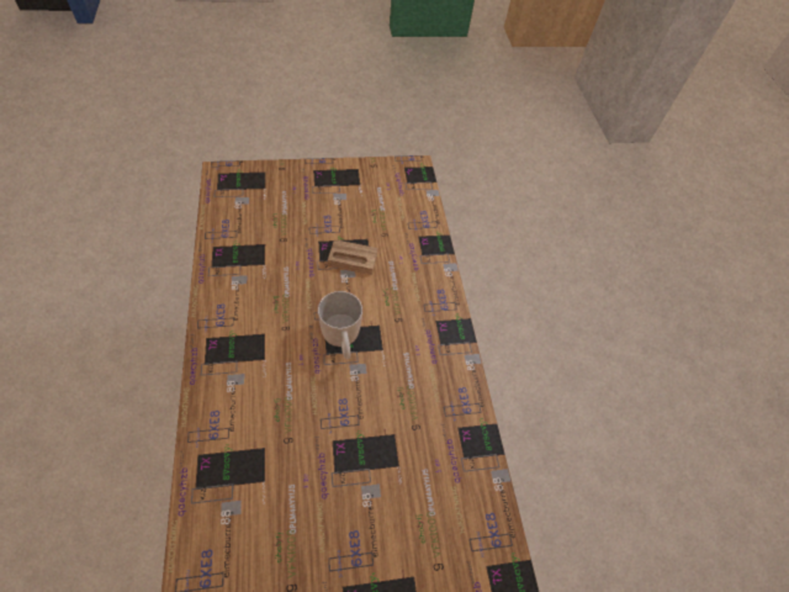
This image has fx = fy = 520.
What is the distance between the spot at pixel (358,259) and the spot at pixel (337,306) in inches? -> 5.0 in.
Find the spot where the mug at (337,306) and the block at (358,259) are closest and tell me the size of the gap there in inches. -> 3.9 in.
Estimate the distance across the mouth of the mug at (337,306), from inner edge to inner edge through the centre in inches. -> 2.8 in.
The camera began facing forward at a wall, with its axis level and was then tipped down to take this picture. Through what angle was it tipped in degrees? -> 56°.
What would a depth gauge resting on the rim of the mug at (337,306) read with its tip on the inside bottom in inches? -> 2.6 in.
